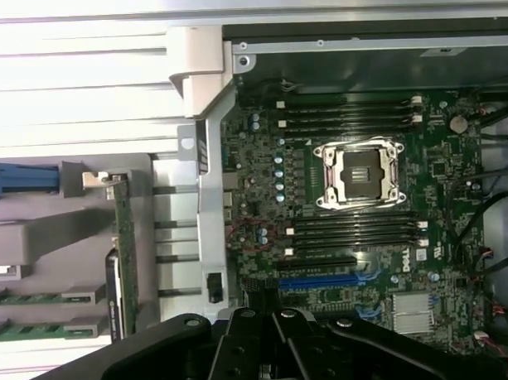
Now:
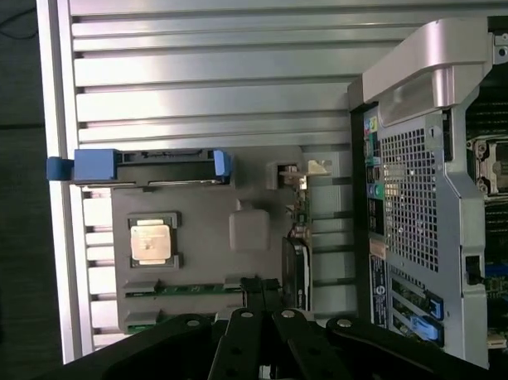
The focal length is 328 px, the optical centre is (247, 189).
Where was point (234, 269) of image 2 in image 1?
[83, 278]
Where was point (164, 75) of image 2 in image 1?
[12, 83]
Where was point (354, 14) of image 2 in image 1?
[205, 19]
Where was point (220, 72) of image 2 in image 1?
[69, 79]
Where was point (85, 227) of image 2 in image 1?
out of view
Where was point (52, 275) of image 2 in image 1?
hidden
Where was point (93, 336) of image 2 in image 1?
out of view
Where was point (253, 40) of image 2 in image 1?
[102, 46]
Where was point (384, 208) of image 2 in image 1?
hidden
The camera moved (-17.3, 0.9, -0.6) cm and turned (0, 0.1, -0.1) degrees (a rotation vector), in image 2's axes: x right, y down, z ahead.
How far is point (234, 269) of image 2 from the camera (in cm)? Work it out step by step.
Match in image 1: (83, 278)
Lens distortion: small
Without the rotation = (83, 278) rotated by (0, -0.1, 0.1) degrees = (82, 278)
Shift in x = 82 − 234 = -152 px
Pixels from centre = 82 − 247 = -165 px
Depth = (focal length × move right − pixels from centre × move ahead) / shift = (328 × (-17.3) − (-165) × (-0.6)) / (-152) = (-5674.4 − 99) / (-152) = -5773.4 / (-152) = 38.0 cm
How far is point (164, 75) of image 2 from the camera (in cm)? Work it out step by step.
Match in image 1: (12, 83)
Lens distortion: small
Without the rotation = (12, 83) rotated by (0, -0.1, 0.1) degrees = (11, 82)
Shift in x = 11 − 164 = -153 px
Pixels from centre = 11 − 247 = -236 px
Depth = (focal length × move right − pixels from centre × move ahead) / shift = (328 × (-17.3) − (-236) × (-0.6)) / (-153) = (-5674.4 − 141.6) / (-153) = -5816 / (-153) = 38.0 cm
